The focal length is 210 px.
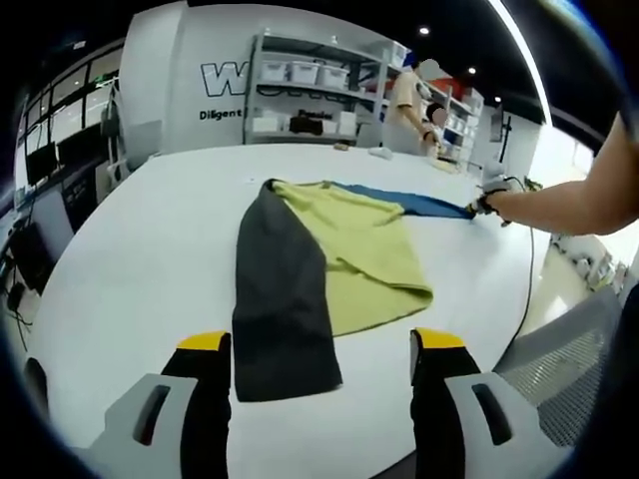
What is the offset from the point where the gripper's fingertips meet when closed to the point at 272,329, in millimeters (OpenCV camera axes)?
(-44, 31, 50)

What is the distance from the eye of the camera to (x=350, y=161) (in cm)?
84.6

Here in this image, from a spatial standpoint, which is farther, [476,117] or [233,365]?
[476,117]

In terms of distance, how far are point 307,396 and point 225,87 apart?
2.768 meters

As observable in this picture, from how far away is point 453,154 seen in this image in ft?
10.852

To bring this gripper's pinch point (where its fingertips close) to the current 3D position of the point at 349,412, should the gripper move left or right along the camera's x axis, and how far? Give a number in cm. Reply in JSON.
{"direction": "right", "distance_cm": 2.3}

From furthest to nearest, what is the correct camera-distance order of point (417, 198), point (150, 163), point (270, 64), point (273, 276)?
point (270, 64), point (150, 163), point (417, 198), point (273, 276)

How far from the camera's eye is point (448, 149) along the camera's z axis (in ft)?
10.602

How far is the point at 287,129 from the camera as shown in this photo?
77.91 inches

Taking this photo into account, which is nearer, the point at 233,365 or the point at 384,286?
the point at 233,365

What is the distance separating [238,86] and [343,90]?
1.243 m

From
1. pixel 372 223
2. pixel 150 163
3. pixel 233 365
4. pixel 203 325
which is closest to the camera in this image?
pixel 233 365

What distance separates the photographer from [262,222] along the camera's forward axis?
313 mm

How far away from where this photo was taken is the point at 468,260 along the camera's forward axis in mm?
323

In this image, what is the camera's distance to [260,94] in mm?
2043

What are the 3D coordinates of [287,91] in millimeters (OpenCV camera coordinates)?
(-468, -1855, 2162)

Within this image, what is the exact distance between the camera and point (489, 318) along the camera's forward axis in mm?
211

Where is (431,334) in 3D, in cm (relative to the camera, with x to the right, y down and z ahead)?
(5.8, 5.1, 9.5)

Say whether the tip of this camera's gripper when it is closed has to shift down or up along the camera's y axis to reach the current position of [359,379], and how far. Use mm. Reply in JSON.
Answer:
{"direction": "down", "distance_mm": 70}

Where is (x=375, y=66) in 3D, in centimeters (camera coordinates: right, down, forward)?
(67.3, -225.5, 202.2)

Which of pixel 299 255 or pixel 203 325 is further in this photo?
pixel 299 255

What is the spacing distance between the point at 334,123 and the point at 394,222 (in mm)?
2228

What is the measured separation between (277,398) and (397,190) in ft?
1.944

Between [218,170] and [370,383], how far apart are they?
65.8cm

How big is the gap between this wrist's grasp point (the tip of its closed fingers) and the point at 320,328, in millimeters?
72

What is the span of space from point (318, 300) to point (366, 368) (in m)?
0.086

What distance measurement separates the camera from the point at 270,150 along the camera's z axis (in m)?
0.866
